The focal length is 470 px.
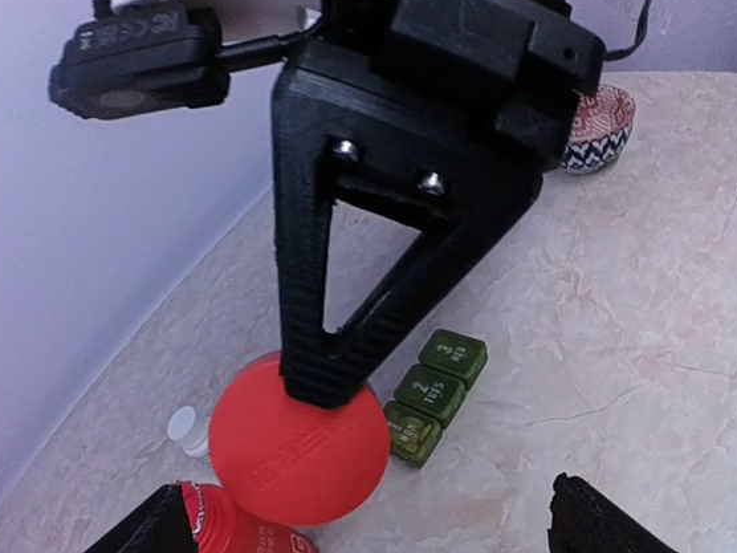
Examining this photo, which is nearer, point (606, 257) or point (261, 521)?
point (261, 521)

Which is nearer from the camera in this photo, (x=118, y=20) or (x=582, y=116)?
(x=118, y=20)

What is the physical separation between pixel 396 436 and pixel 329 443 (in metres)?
0.158

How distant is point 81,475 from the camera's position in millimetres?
403

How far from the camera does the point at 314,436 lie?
0.393 ft

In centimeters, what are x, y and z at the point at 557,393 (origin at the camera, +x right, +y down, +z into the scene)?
(11.6, 7.1, 26.6)

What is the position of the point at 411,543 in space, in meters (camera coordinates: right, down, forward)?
(0.025, 0.151, 0.236)

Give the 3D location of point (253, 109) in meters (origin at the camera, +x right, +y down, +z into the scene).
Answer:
(-0.178, -0.261, 0.686)

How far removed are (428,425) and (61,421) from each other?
530 mm

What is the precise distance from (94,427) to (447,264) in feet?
1.663

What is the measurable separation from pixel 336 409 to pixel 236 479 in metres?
0.036

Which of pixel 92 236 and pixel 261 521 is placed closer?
pixel 261 521

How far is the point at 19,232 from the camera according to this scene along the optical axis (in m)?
0.458

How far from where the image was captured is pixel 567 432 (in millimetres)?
244

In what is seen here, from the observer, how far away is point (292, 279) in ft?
0.357

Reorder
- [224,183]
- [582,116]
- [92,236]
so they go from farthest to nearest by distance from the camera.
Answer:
[224,183] → [92,236] → [582,116]

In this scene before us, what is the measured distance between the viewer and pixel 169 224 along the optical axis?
2.014 ft

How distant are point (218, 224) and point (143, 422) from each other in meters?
0.337

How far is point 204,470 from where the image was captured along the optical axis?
343 mm

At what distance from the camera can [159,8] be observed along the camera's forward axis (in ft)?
0.348

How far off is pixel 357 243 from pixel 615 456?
32.7 cm

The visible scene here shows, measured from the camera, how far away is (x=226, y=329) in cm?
47.2

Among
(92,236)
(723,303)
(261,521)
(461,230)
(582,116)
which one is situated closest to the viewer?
(461,230)
